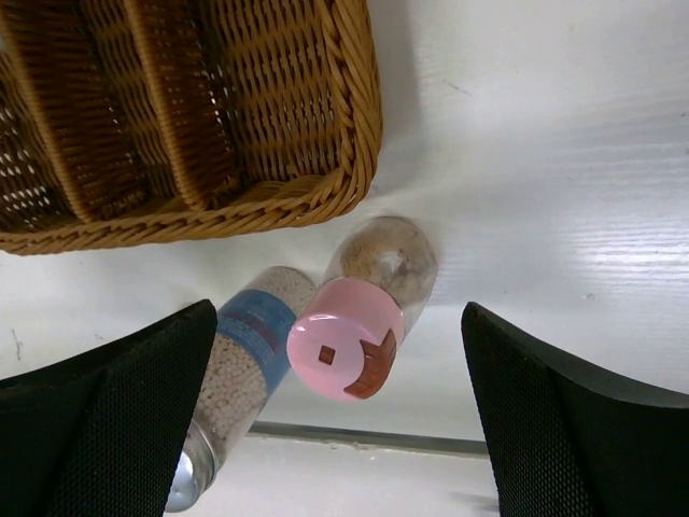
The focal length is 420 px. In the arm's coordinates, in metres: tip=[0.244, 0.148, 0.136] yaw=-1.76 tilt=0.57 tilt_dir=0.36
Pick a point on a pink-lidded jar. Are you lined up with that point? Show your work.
Pink-lidded jar: at (371, 296)
Spot straight below the gripper: (410, 213)
Error right in the picture ≈ 0.002 m
Error up in the picture ≈ -0.014 m
Picture right, in the arm's axes = (cos(yaw), sin(yaw)) = (cos(-1.76), sin(-1.76)) = (-0.188, -0.982)
Picture up, in the arm's axes = (-sin(yaw), cos(yaw)) = (0.982, -0.188)
Move = error right × picture right + error up × picture up = 0.002 × (-0.188, -0.982) + (-0.014) × (0.982, -0.188) = (-0.014, 0.001) m
Goal = tip + move = (0.244, 0.148) + (-0.014, 0.001) = (0.230, 0.149) m
Length of the move = √((-0.014)² + 0.001²) = 0.014 m
Lined up (within 0.02 m)? 0.014 < 0.02, so yes
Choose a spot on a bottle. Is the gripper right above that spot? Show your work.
Bottle: at (248, 366)
Spot straight below the gripper: (410, 213)
Error right in the picture ≈ -0.062 m
Error up in the picture ≈ -0.063 m
Picture right, in the arm's axes = (cos(yaw), sin(yaw)) = (cos(-1.76), sin(-1.76)) = (-0.188, -0.982)
Picture up, in the arm's axes = (-sin(yaw), cos(yaw)) = (0.982, -0.188)
Move = error right × picture right + error up × picture up = -0.062 × (-0.188, -0.982) + (-0.063) × (0.982, -0.188) = (-0.050, 0.073) m
Goal = tip + move = (0.244, 0.148) + (-0.050, 0.073) = (0.194, 0.221) m
Length of the move = √((-0.050)² + 0.073²) = 0.088 m
Lined up (within 0.02 m)? 0.088 ≥ 0.02, so no
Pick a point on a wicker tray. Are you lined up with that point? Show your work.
Wicker tray: at (164, 121)
Spot straight below the gripper: (410, 213)
Error right in the picture ≈ -0.113 m
Error up in the picture ≈ 0.056 m
Picture right, in the arm's axes = (cos(yaw), sin(yaw)) = (cos(-1.76), sin(-1.76)) = (-0.188, -0.982)
Picture up, in the arm's axes = (-sin(yaw), cos(yaw)) = (0.982, -0.188)
Move = error right × picture right + error up × picture up = -0.113 × (-0.188, -0.982) + 0.056 × (0.982, -0.188) = (0.076, 0.100) m
Goal = tip + move = (0.244, 0.148) + (0.076, 0.100) = (0.320, 0.248) m
Length of the move = √(0.076² + 0.100²) = 0.126 m
Lined up (within 0.02 m)? 0.126 ≥ 0.02, so no
